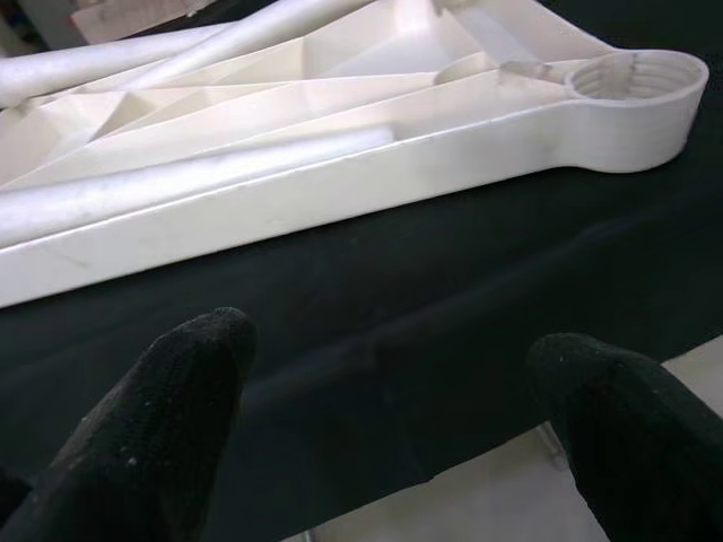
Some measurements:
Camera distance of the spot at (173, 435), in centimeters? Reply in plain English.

The camera is separated from the spot at (173, 435) by 6.2cm.

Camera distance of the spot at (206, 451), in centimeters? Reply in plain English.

The camera is separated from the spot at (206, 451) by 7.0cm.

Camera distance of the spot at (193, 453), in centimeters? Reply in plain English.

The camera is separated from the spot at (193, 453) by 6.6cm.

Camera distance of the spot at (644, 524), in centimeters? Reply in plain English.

The camera is separated from the spot at (644, 524) by 6.8cm.

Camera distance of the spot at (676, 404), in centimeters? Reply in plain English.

The camera is separated from the spot at (676, 404) by 6.7cm.

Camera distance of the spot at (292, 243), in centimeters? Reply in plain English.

The camera is separated from the spot at (292, 243) by 22.0cm.

